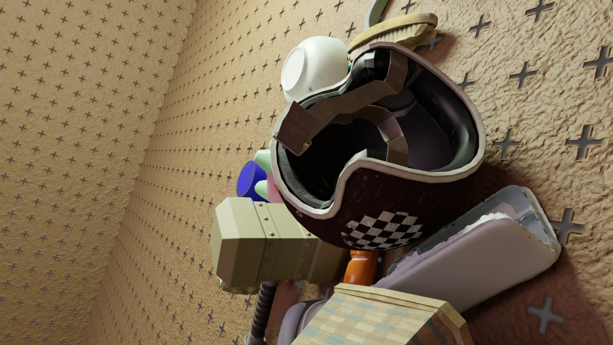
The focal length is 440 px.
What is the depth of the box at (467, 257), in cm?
46.7
